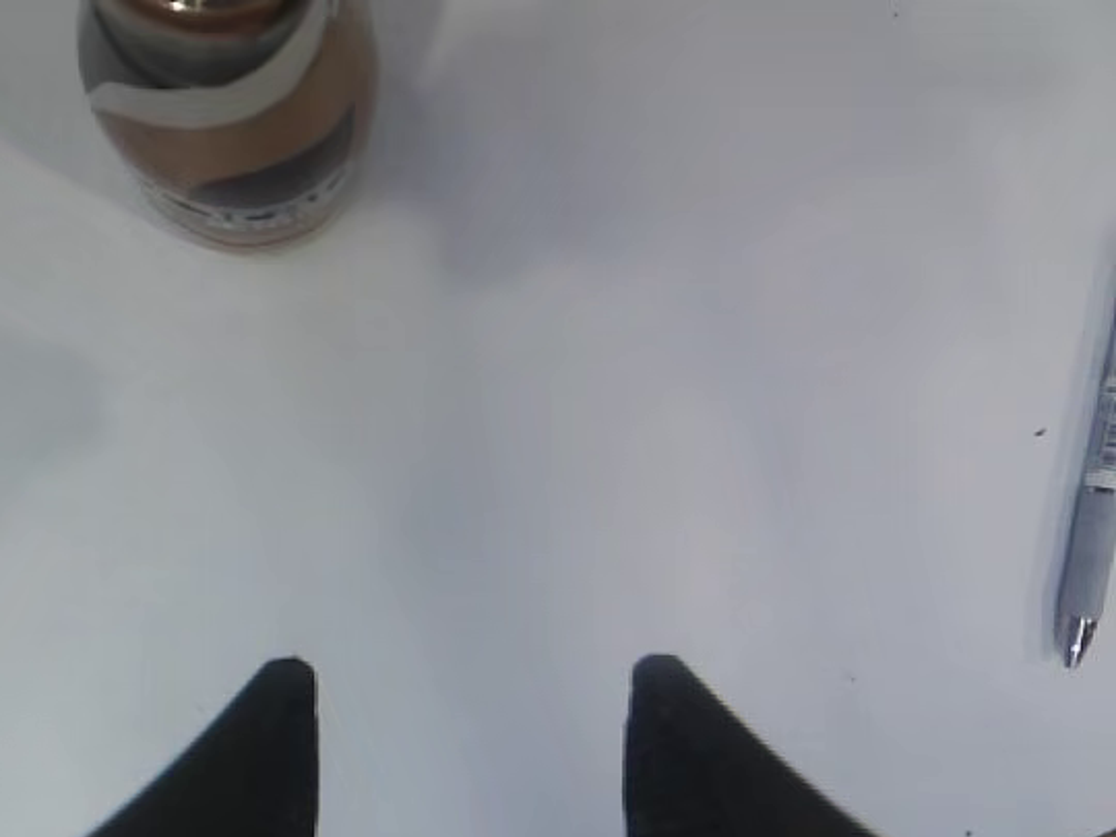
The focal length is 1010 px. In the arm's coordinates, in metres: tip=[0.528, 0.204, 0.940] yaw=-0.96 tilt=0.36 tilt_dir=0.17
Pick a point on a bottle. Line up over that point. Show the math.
Bottle: at (236, 104)
Going straight down, the gripper lands at: (374, 548)
Error right in the image ~ -0.031 m
Error up in the image ~ 0.089 m
Image right, in the arm's axes = (cos(yaw), sin(yaw)) = (cos(-0.96), sin(-0.96)) = (0.574, -0.819)
Image up, in the arm's axes = (-sin(yaw), cos(yaw)) = (0.819, 0.574)
Move = error right * image right + error up * image up = -0.031 * (0.574, -0.819) + 0.089 * (0.819, 0.574) = (0.055, 0.076) m
Goal = tip + move = (0.528, 0.204) + (0.055, 0.076) = (0.583, 0.280) m
Length of the move = sqrt(0.055**2 + 0.076**2) = 0.094 m
Lined up before the move (within 0.02 m)? 0.094 >= 0.02, so no
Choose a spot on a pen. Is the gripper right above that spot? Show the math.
Pen: at (1077, 577)
Going straight down, the gripper lands at: (374, 548)
Error right in the image ~ 0.213 m
Error up in the image ~ -0.011 m
Image right, in the arm's axes = (cos(yaw), sin(yaw)) = (cos(-0.96), sin(-0.96)) = (0.574, -0.819)
Image up, in the arm's axes = (-sin(yaw), cos(yaw)) = (0.819, 0.574)
Move = error right * image right + error up * image up = 0.213 * (0.574, -0.819) + (-0.011) * (0.819, 0.574) = (0.113, -0.181) m
Goal = tip + move = (0.528, 0.204) + (0.113, -0.181) = (0.641, 0.023) m
Length of the move = sqrt(0.113**2 + (-0.181)**2) = 0.213 m
Lined up (within 0.02 m)? 0.213 >= 0.02, so no
